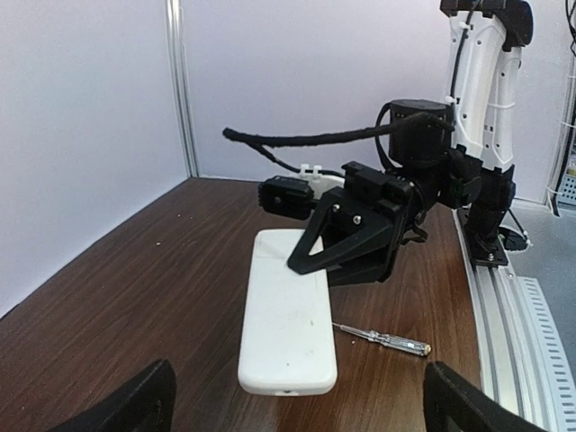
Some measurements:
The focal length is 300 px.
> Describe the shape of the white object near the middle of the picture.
It is a rectangular block with rounded corners.
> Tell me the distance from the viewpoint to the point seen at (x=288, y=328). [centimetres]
16.7 cm
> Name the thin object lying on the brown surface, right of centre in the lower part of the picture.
It is a screwdriver with a see-through handle.
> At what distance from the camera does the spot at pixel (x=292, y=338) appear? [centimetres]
16.2 cm
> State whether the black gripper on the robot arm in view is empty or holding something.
Holding something
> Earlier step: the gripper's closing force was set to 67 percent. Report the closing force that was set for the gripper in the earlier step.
67 percent
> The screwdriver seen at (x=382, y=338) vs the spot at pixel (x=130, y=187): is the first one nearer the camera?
yes
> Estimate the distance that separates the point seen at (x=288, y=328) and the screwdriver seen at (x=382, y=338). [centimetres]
19.9 cm
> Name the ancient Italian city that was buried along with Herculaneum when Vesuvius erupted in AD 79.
Pompeii
